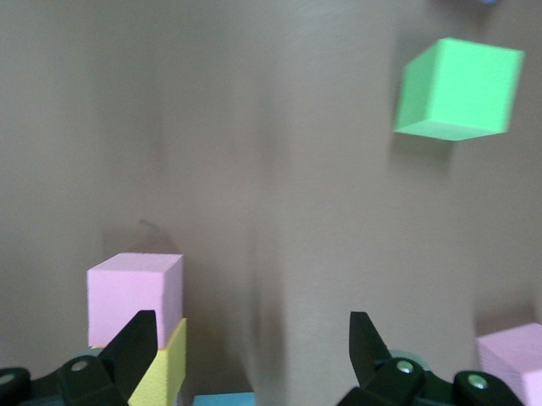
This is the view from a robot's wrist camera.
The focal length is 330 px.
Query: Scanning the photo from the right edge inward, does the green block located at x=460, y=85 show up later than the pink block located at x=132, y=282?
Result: no
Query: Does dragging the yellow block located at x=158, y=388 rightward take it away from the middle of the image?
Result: no
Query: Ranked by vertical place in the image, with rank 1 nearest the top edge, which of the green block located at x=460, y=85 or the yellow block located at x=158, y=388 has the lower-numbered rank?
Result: the green block
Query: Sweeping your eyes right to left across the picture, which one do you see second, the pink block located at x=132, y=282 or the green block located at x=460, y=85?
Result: the pink block
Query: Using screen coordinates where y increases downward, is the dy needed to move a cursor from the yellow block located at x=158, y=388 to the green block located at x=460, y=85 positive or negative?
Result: negative
